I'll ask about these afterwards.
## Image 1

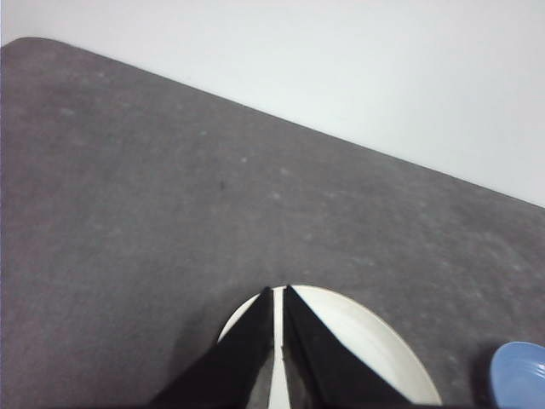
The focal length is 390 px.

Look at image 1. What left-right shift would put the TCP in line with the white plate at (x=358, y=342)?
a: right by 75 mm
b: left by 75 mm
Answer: a
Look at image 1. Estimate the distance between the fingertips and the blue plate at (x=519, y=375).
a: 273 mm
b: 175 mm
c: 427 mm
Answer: c
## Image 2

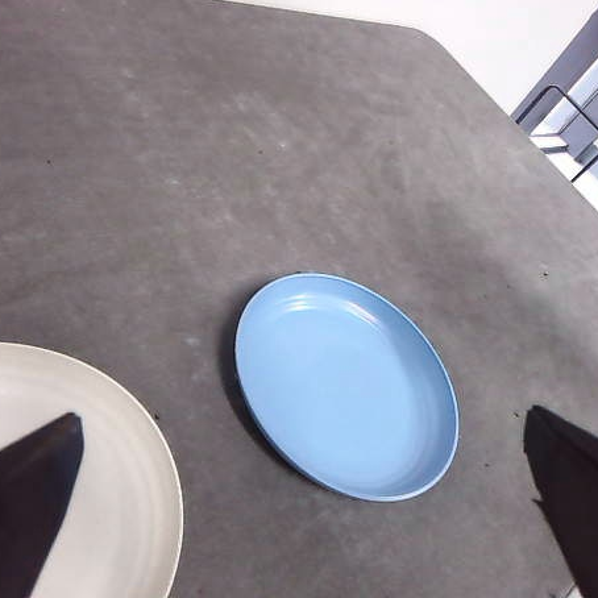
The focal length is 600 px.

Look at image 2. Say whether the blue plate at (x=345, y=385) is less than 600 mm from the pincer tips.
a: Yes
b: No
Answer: a
